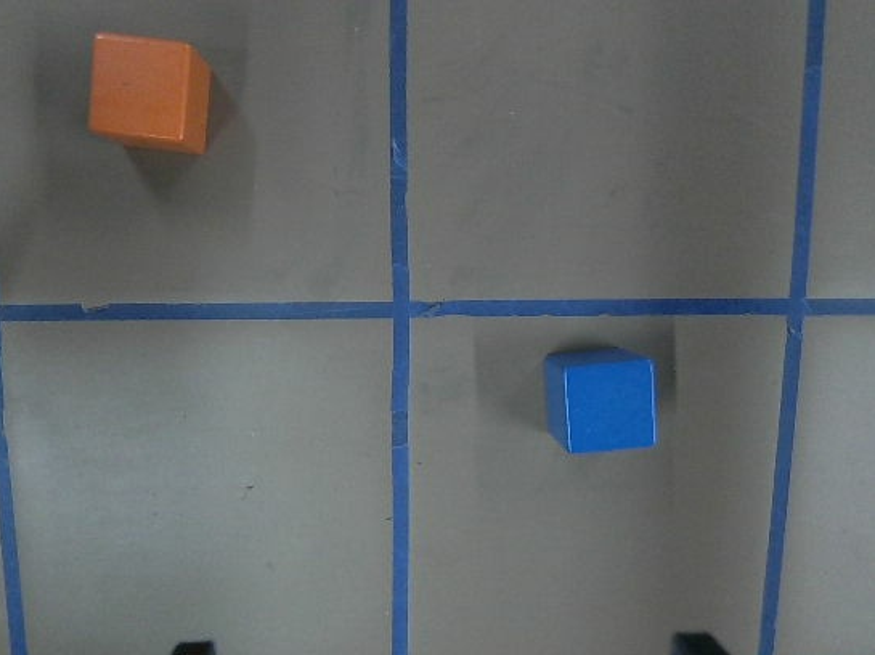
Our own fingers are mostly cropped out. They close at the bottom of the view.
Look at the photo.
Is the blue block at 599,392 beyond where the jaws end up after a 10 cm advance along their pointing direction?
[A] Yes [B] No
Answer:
A
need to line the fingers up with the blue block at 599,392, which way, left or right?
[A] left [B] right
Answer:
B
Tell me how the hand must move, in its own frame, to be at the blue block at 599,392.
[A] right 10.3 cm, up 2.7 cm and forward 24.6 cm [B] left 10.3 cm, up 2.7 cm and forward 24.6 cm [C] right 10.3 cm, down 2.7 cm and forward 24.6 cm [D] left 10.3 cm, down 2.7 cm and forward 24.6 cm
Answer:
A
